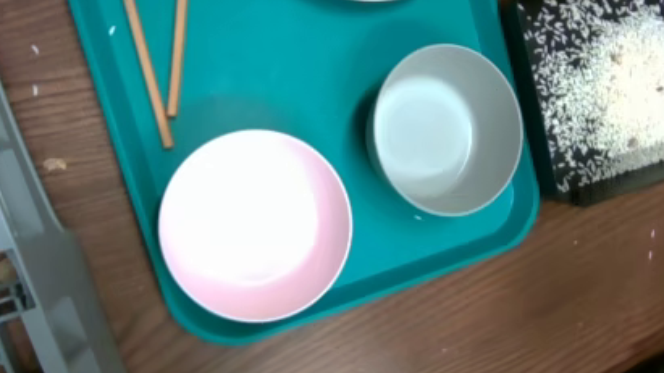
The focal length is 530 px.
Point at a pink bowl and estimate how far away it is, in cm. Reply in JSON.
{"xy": [256, 207], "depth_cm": 34.8}
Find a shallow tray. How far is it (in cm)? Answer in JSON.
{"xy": [294, 49], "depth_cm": 37.7}
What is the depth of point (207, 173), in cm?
32.2
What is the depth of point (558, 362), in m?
0.469
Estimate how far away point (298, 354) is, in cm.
38.9
